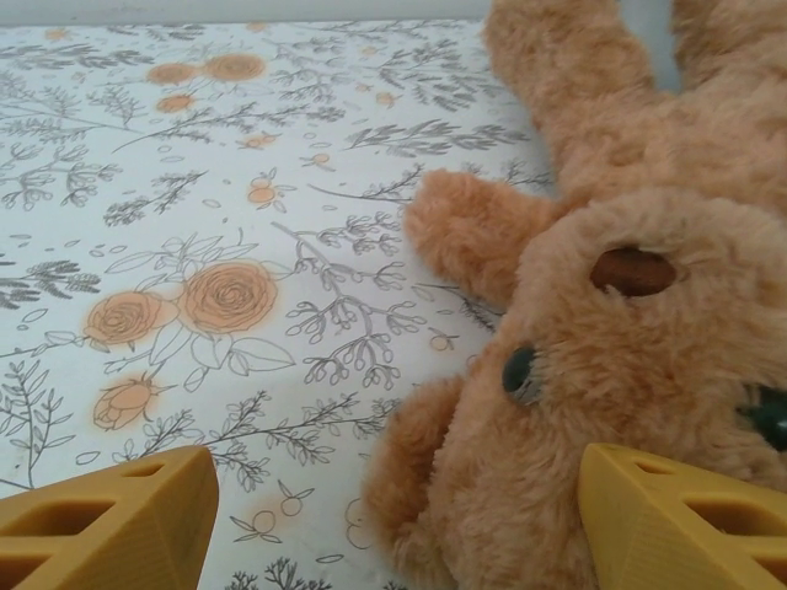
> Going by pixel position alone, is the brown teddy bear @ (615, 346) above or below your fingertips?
Above.
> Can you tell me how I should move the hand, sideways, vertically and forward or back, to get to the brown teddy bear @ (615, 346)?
1.8 in to the right, 0.7 in up and 0.7 in forward.
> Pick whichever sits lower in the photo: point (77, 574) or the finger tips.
Point (77, 574).
